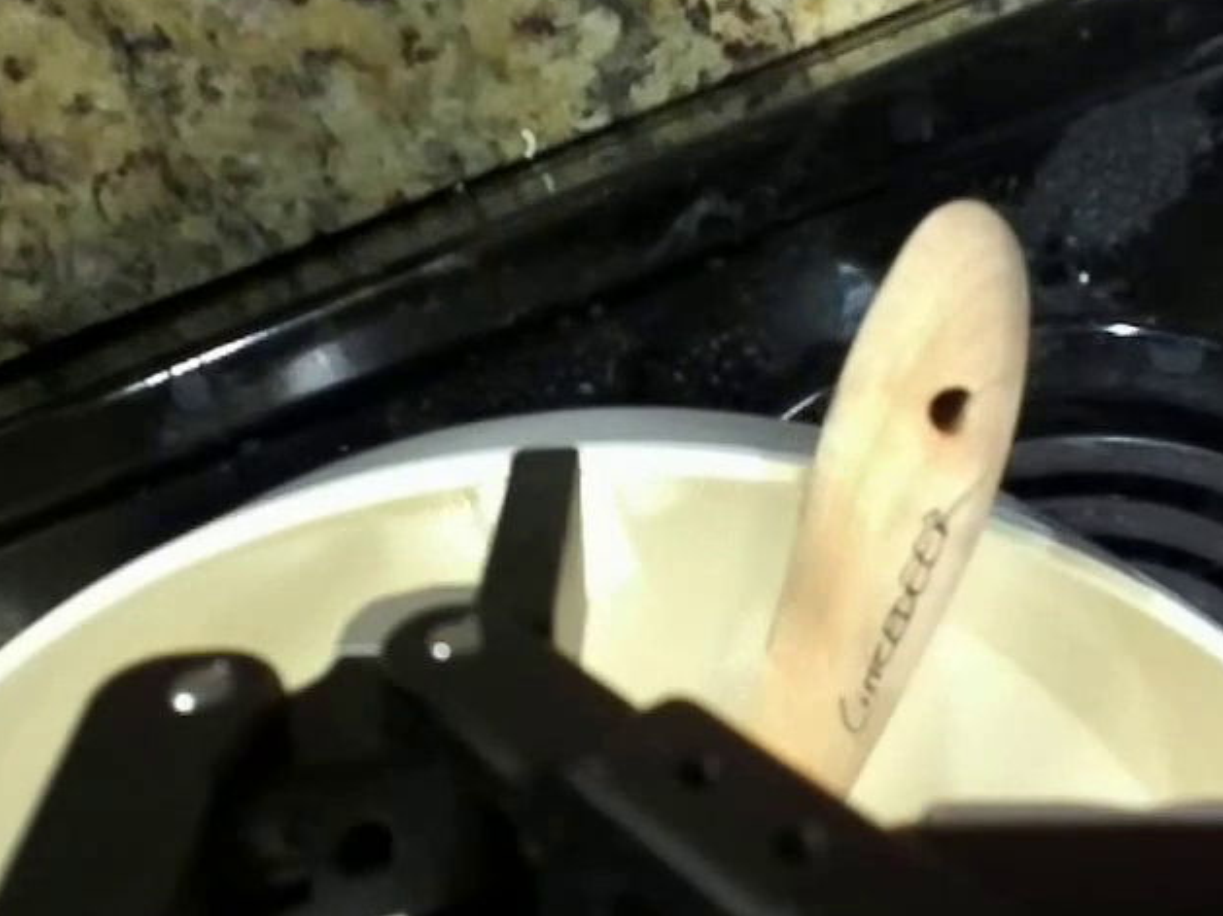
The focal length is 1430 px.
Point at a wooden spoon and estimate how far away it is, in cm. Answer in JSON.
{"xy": [887, 535], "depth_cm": 17.2}
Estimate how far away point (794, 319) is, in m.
0.254
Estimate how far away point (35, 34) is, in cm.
28.8
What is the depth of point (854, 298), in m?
0.253
